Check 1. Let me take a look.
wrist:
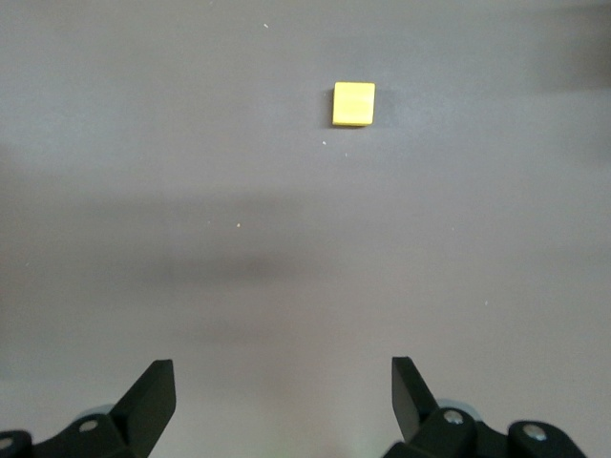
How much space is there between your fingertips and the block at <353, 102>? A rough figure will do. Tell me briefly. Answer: 377 mm, roughly.
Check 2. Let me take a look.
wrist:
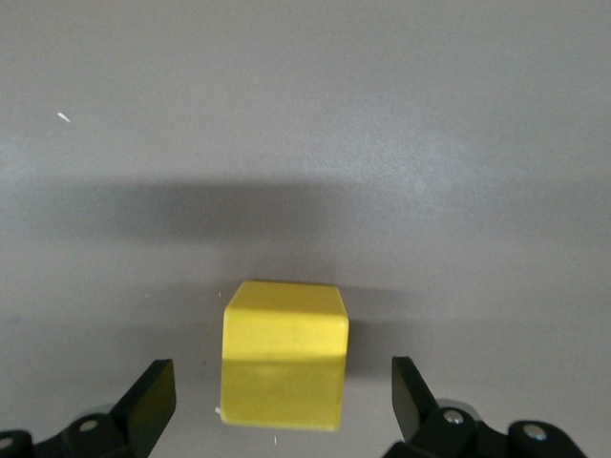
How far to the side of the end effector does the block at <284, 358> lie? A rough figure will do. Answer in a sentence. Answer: That's 1 mm right.
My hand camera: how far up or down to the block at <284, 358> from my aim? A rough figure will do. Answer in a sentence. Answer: You need 10 mm up.
